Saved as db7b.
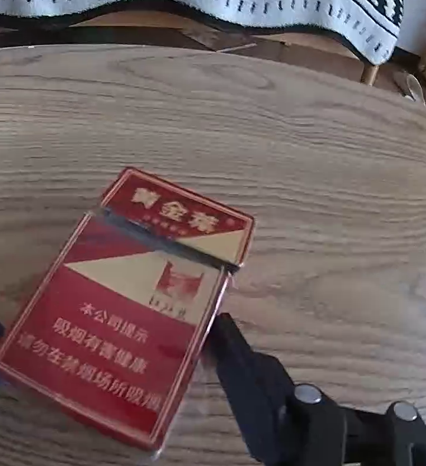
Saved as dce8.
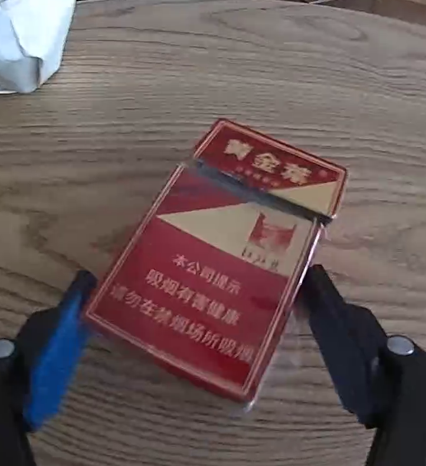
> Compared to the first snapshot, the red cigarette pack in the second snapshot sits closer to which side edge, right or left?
right
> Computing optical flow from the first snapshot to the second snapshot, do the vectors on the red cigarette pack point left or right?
right
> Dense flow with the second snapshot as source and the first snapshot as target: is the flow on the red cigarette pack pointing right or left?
left
